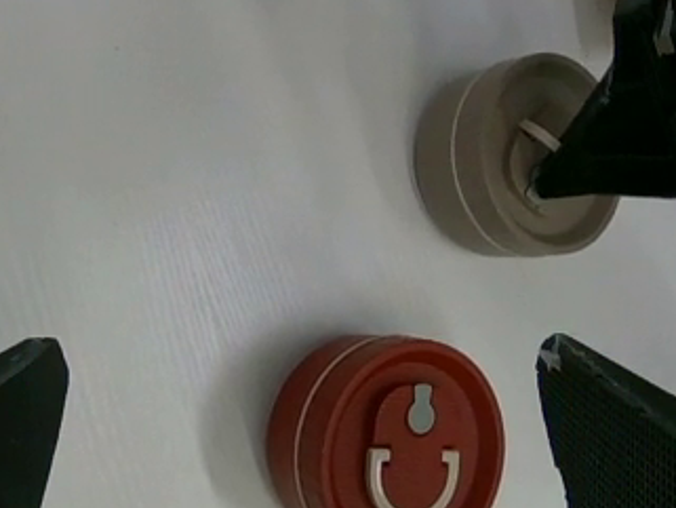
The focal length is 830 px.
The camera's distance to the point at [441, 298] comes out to 0.502 m.
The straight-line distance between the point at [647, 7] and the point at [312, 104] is 0.177 m.
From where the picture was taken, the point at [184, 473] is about 0.409 m away.
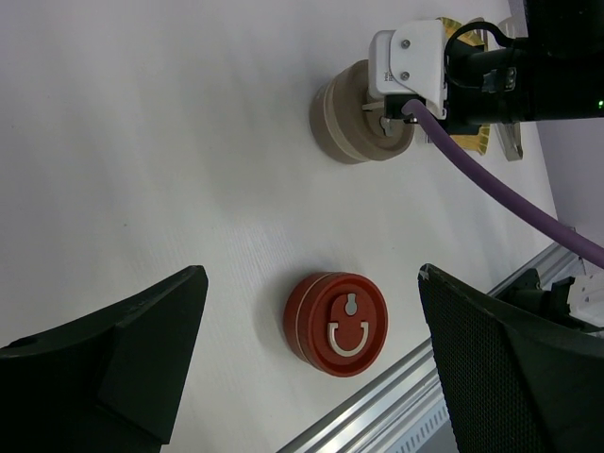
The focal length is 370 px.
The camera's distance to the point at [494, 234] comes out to 0.679 m.
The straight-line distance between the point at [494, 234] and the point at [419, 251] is 0.206 m.
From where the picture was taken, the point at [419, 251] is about 0.570 m away.
